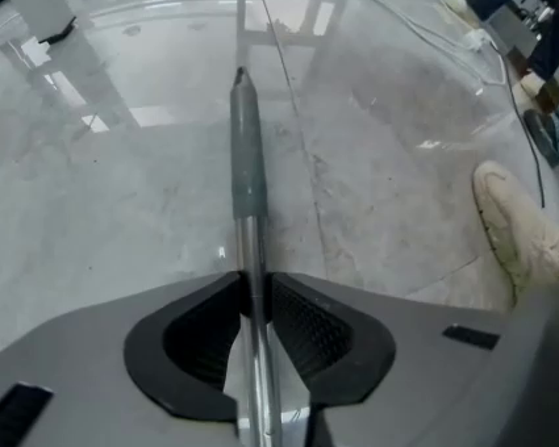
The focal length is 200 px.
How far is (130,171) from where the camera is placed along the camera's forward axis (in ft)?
0.344

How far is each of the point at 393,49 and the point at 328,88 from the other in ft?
0.554

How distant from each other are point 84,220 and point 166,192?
6.0cm

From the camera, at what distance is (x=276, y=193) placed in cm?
13.4

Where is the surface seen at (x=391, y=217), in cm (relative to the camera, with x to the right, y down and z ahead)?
(8.8, -0.2, 15.1)

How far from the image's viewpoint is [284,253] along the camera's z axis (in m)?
0.137

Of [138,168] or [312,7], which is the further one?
[312,7]

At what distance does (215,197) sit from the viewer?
118mm

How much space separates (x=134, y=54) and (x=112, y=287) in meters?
0.203

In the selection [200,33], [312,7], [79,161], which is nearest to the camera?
[79,161]

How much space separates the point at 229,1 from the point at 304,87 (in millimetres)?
174

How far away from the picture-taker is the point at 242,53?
14.0cm

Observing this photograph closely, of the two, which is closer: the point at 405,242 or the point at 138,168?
the point at 138,168

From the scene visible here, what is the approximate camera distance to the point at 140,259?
102 millimetres

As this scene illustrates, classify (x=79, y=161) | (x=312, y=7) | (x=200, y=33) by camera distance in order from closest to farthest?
(x=79, y=161) → (x=200, y=33) → (x=312, y=7)

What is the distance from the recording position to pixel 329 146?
0.147m

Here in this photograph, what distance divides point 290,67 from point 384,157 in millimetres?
118

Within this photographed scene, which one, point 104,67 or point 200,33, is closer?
point 104,67

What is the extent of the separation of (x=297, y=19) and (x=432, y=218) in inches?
10.45

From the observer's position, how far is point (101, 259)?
95mm

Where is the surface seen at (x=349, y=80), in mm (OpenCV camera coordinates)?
(75, -137, 163)

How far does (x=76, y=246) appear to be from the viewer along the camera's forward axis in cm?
9.1

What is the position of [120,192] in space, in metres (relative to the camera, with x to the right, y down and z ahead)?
(-0.101, -0.016, 0.102)
